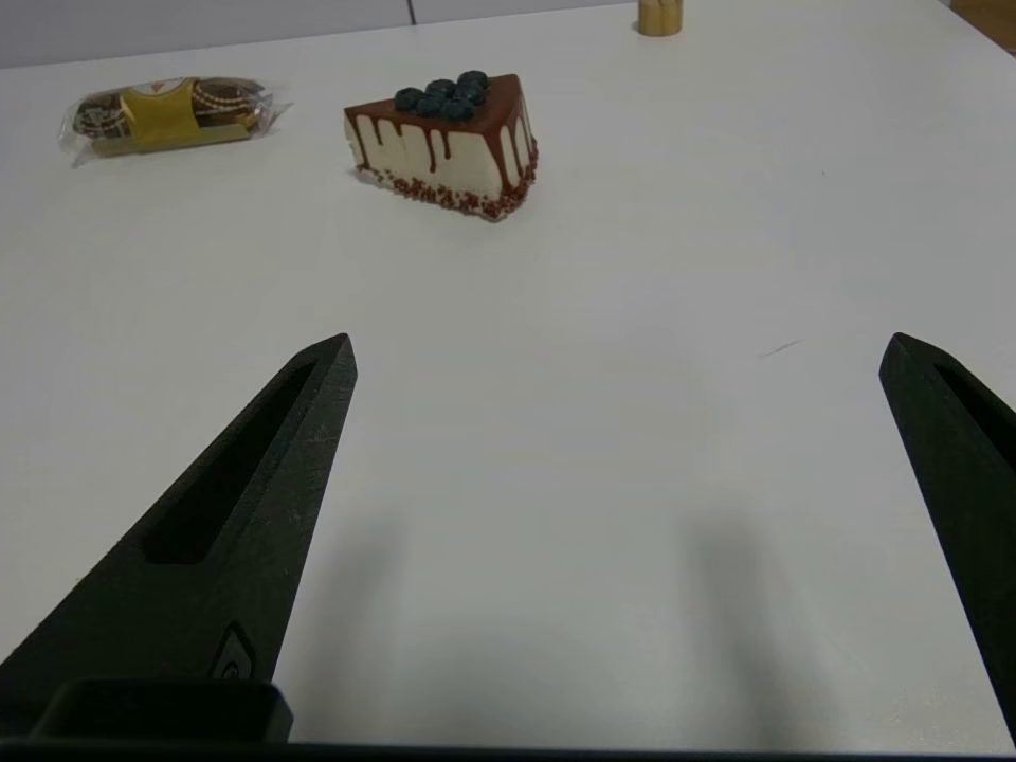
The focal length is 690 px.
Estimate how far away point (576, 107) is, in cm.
42.5
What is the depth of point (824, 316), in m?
0.27
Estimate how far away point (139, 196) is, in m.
0.39
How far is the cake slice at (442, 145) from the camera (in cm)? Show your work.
True size ≈ 5.9 cm
Endpoints: (427, 88), (460, 211)
Apparent size = √((460 - 427)² + (211 - 88)²) = 127 px
Depth = focal length · true size / apparent size = 690 · 5.9 / 127 = 32.1 cm
